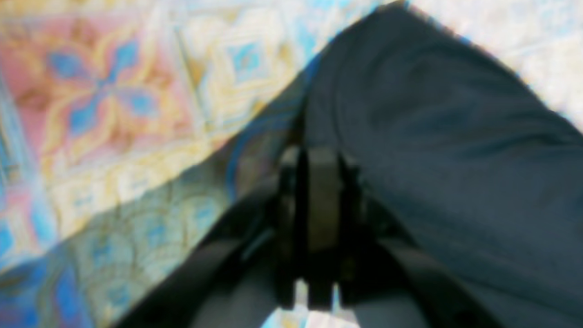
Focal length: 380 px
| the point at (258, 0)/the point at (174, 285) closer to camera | point at (174, 285) |
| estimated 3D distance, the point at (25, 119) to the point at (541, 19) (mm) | 529 |
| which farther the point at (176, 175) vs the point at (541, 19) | point at (541, 19) |
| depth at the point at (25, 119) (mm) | 204 |
